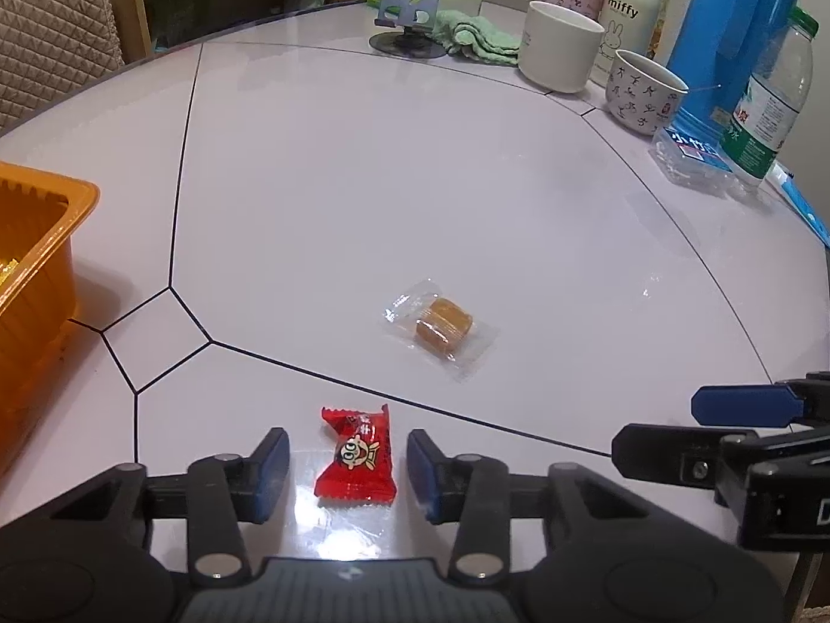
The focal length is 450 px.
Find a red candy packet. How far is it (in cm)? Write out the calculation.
Position in the image: (359, 458)
Opposite edges: (354, 502), (358, 410)
Apparent span = sqrt((358 - 354)**2 + (502 - 410)**2) = 92 px
Real span ~ 3.5 cm
Distance from the camera = focal length * real span / apparent span = 450 * 3.5 / 92 = 17.1 cm
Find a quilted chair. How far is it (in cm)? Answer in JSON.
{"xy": [21, 41], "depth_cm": 60.1}
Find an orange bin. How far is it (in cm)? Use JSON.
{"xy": [33, 201], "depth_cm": 17.9}
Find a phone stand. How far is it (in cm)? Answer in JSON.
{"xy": [409, 12], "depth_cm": 37.2}
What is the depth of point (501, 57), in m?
0.406
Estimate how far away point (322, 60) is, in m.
0.393
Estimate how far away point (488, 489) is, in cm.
8.6
